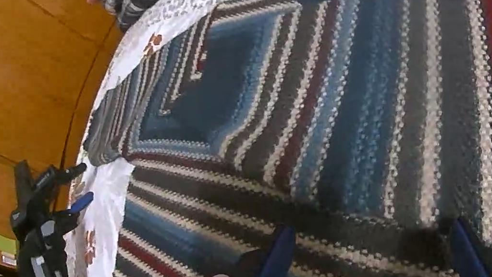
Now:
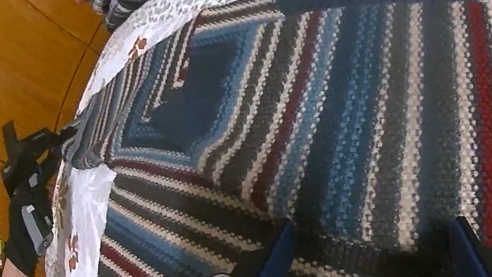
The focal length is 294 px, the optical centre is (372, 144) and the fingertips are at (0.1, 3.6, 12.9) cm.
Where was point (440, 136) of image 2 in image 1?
[460, 115]
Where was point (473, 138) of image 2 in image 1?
[491, 117]
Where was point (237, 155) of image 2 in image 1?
[259, 140]
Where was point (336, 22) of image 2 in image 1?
[354, 9]
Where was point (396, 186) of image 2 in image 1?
[417, 164]
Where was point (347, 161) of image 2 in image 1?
[368, 142]
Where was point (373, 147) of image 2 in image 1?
[395, 127]
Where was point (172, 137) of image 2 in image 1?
[192, 127]
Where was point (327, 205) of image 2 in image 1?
[350, 184]
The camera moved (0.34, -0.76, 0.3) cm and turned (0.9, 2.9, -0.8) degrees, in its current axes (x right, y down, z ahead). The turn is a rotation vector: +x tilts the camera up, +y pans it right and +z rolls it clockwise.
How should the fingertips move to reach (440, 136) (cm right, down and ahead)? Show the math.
Same point in image 1: (460, 115)
Lens distortion: small
With the camera's turn undone = (460, 115) rotated by (-0.9, -2.9, 0.8) degrees = (444, 121)
Disparity in y = 121 - 136 = -15 px
Pixels from centre = 121 - 144 = -23 px
Depth = (focal length × move down - pixels from centre × move ahead) / disparity = (294 × (-0.76) - (-23) × 0.3) / (-15) = (-223.44 - (-6.9)) / (-15) = -216.54 / (-15) = 14.4 cm
Right of the camera = (x - centre x) × depth / focal length = (440 - 372) × 14.4 / 294 = 3.3 cm
Down from the camera = (y - centre y) × depth / focal length = (136 - 144) × 14.4 / 294 = -0.4 cm
From the fingertips = (right, down, depth) - fingertips = (3.3, -0.4, 14.4) - (0.1, 3.6, 12.9) = (3.2, -4.0, 1.5) cm
Is that point where the fingertips would close? no
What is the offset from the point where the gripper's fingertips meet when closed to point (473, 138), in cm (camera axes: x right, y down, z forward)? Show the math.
Same point in image 1: (491, 117)
Lens distortion: too large to triangulate
Estimated depth ≈ 13.9 cm
Right of the camera = (x - centre x) × depth / focal length = (473 - 372) × 13.9 / 294 = 4.8 cm
Down from the camera = (y - centre y) × depth / focal length = (138 - 144) × 13.9 / 294 = -0.3 cm
From the fingertips = (right, down, depth) - fingertips = (4.8, -0.3, 13.9) - (0.1, 3.6, 12.9) = (4.7, -3.9, 1.0) cm
Is that point where the fingertips would close? no
